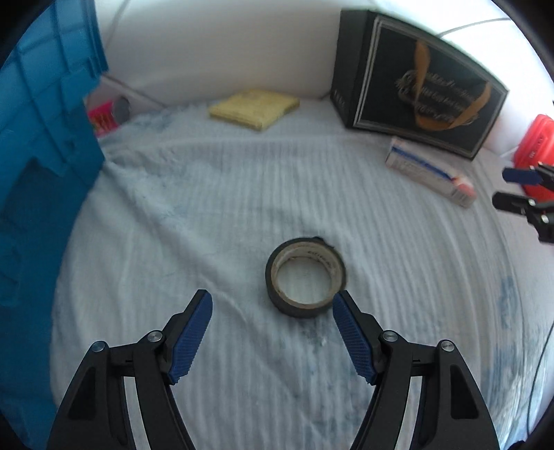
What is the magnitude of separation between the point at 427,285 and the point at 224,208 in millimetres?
192

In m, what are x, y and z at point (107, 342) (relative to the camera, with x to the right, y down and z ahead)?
(-0.138, 0.088, 0.120)

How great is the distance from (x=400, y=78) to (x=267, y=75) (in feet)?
0.713

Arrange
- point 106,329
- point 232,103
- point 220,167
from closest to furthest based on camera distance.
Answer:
point 106,329 < point 220,167 < point 232,103

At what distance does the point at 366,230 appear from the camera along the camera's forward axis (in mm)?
173

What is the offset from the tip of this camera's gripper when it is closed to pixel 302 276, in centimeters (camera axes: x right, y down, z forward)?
(2.2, -0.6, 2.3)

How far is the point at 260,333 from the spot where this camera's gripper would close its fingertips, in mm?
31

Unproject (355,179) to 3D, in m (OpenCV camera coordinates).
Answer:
(0.085, -0.059, 0.204)

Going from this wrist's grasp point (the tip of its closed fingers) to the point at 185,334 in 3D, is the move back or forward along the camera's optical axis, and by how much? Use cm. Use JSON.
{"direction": "back", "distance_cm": 5.4}

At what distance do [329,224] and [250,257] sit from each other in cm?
7.1

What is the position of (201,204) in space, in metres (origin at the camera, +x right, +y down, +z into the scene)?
(-0.066, -0.030, 0.187)

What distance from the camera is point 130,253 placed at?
0.162 metres

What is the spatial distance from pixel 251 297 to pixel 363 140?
0.773 feet

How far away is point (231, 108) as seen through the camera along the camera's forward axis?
27.0cm

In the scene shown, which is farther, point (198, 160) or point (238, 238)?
point (198, 160)

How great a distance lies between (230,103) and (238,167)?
155 mm

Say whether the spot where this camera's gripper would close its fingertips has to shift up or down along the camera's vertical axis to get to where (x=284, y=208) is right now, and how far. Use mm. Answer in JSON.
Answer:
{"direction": "up", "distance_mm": 59}

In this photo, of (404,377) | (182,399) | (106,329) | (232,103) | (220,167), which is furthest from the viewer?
(232,103)

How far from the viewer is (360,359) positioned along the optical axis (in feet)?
0.236

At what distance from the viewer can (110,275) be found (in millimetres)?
151

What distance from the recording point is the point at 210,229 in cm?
17.3

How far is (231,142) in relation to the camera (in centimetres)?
23.3

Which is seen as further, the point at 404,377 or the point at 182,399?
the point at 182,399

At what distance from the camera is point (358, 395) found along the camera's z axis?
0.353 feet

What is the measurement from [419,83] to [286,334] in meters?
0.307

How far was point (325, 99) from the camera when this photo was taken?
30.8cm
